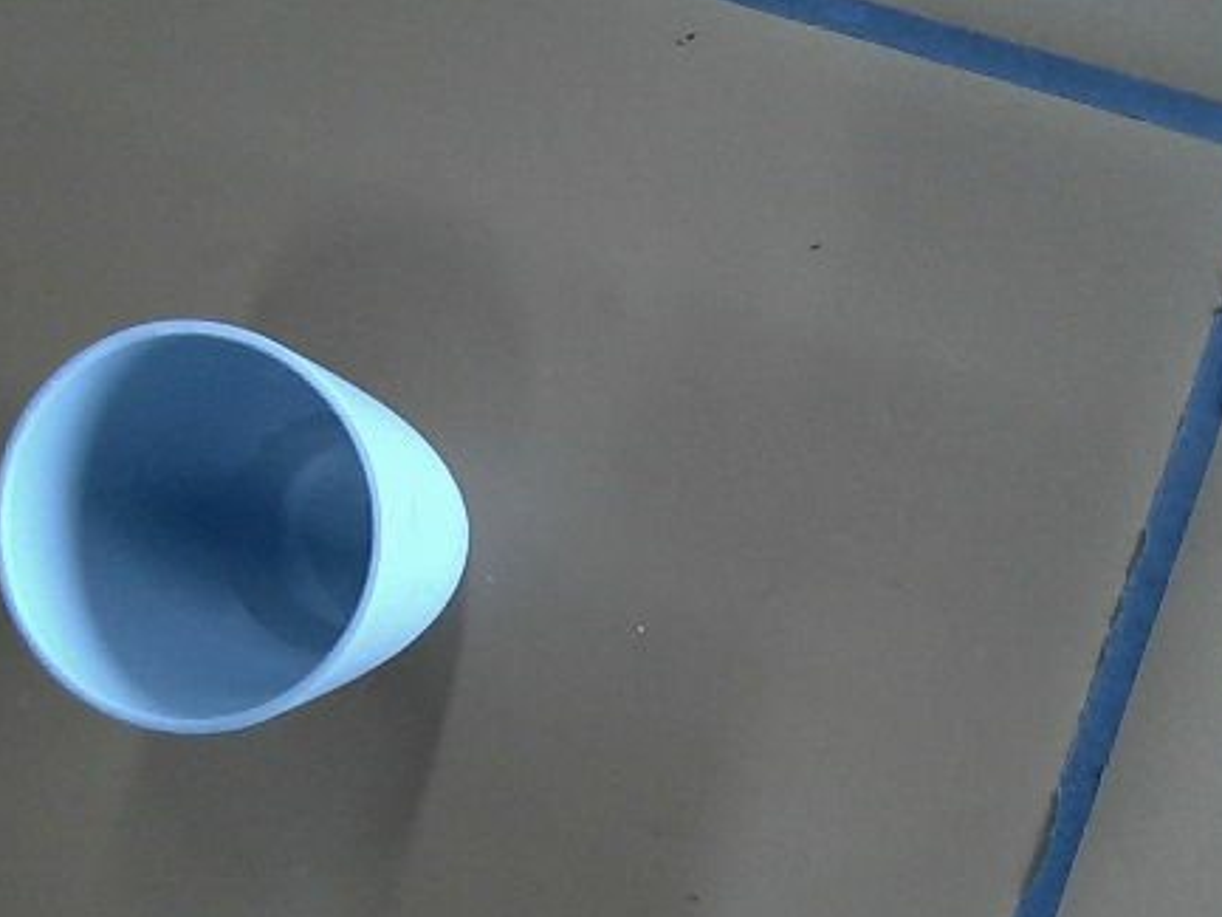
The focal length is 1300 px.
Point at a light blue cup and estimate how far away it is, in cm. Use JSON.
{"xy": [224, 534], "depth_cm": 32.9}
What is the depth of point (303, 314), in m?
0.354
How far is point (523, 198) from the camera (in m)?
0.349
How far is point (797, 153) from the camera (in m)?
0.343
